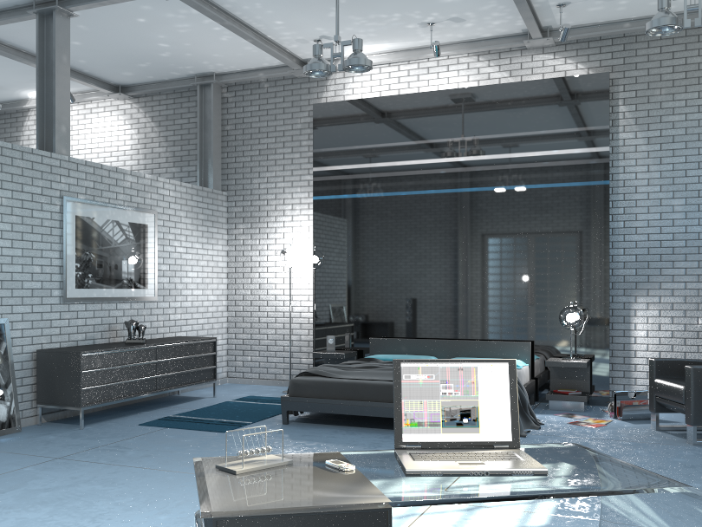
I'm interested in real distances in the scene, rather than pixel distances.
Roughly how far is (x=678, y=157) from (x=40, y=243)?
251 inches

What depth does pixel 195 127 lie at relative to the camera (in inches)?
404

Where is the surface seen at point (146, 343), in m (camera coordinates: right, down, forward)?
(-2.05, 0.80, 7.60)

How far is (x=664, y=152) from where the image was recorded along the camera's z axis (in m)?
8.14

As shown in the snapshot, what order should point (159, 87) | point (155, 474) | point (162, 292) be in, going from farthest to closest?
point (159, 87), point (162, 292), point (155, 474)

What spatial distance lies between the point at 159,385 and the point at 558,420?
391 cm

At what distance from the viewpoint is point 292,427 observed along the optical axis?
6.74 metres

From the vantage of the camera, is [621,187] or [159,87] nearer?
[621,187]

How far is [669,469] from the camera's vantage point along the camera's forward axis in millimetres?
5271

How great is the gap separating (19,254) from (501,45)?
5439mm

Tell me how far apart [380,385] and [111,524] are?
3.12m

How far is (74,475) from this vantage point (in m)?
4.93

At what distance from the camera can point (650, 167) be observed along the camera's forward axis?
8.18 metres

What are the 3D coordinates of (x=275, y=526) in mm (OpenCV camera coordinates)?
(-175, 606, 1746)

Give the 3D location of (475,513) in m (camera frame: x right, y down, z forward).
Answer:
(0.68, 1.36, 4.18)

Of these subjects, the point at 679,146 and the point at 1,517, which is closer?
the point at 1,517

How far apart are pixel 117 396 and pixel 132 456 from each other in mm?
1657

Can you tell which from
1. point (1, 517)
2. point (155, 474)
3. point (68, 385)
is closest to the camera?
point (1, 517)

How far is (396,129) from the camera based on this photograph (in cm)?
906

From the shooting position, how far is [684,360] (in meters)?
6.77

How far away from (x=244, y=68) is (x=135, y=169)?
86.5 inches

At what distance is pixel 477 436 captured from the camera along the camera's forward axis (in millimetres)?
2320

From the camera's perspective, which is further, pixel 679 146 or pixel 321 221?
pixel 321 221
